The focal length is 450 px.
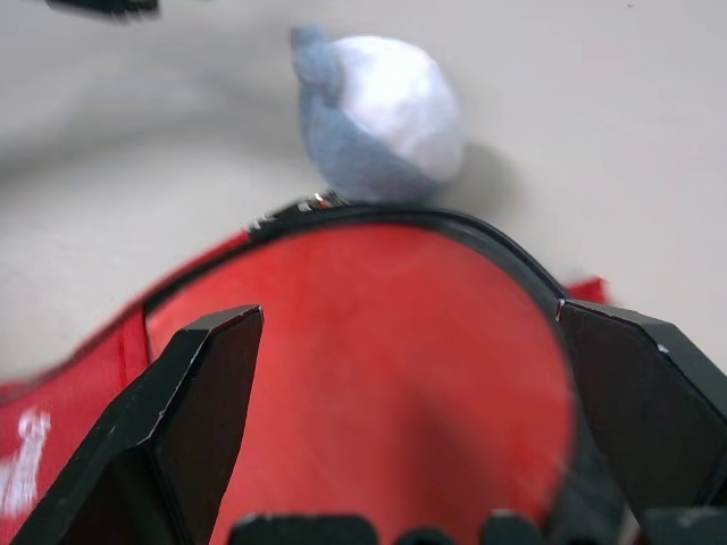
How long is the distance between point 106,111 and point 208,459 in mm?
264

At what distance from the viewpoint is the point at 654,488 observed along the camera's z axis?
0.230 feet

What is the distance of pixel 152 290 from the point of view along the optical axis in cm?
19.3

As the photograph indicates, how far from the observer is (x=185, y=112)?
0.855 ft

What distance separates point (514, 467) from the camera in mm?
139

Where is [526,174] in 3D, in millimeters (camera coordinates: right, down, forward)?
(83, -49, 219)

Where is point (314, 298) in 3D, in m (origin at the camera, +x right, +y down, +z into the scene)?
(-0.017, 0.010, 0.184)

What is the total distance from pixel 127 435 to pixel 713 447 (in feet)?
0.256

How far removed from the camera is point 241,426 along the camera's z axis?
0.292ft

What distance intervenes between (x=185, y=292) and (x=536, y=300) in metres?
0.143

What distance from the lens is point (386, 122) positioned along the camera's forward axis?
0.177 metres

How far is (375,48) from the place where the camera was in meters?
0.185

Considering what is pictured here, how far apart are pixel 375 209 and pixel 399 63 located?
0.202 ft

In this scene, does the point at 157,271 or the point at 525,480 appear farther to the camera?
the point at 157,271

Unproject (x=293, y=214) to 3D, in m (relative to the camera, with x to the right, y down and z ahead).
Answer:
(-0.029, -0.028, 0.210)

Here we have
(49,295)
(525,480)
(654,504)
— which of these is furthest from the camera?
(49,295)

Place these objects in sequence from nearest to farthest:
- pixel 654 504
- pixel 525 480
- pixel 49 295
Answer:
pixel 654 504
pixel 525 480
pixel 49 295

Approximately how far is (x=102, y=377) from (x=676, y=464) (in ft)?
0.564

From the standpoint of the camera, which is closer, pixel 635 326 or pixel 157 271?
pixel 635 326

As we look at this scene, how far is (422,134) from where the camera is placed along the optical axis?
18.0cm

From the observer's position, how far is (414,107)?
17.7 centimetres

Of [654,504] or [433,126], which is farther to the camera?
[433,126]
